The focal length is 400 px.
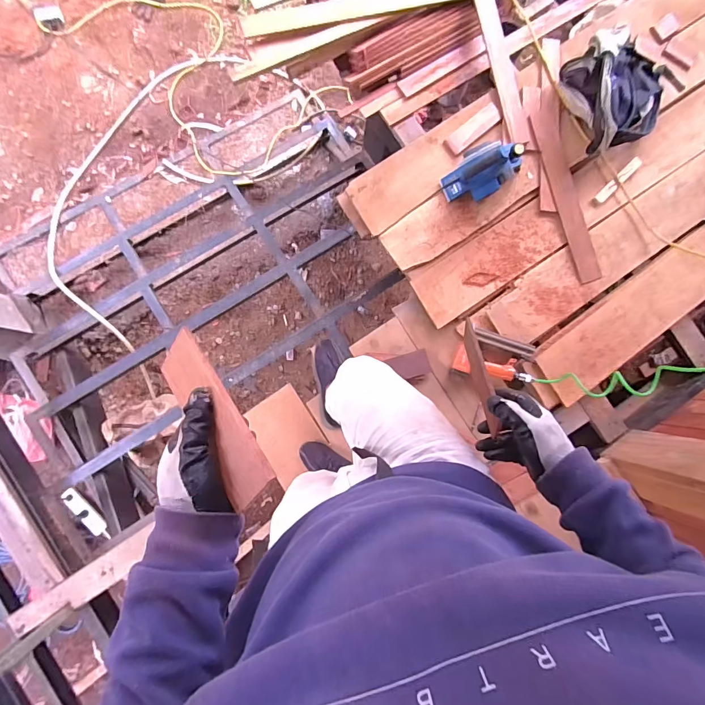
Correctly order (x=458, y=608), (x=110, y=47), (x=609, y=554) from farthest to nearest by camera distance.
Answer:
(x=110, y=47), (x=609, y=554), (x=458, y=608)

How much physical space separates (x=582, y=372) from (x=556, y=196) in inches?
23.23

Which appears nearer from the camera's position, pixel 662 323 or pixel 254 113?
pixel 662 323

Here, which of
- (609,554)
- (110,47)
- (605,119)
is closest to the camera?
(609,554)

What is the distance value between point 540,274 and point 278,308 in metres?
1.176

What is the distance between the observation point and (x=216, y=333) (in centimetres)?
189.1

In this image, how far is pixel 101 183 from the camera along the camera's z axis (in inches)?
74.80

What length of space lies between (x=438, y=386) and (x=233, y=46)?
2.029 meters

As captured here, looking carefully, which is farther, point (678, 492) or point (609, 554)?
point (678, 492)

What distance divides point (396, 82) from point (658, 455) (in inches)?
54.82

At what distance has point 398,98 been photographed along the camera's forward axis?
54.16 inches

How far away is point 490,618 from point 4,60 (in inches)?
113.20

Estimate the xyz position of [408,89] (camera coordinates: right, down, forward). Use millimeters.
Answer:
(194, -914, 1384)

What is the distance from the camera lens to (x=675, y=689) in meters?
0.162

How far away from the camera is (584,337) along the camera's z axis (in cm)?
129.6

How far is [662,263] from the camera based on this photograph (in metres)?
1.343

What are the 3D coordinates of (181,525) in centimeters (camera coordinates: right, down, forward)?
(-14.6, 14.7, 34.1)

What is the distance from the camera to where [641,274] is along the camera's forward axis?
4.369 ft

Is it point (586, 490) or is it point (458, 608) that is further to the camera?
point (586, 490)

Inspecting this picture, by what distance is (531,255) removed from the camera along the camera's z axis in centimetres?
132.0

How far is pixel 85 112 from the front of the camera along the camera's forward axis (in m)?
1.951

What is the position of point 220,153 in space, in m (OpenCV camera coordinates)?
(-0.643, -0.966, 1.939)

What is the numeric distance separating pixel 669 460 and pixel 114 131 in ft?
8.399
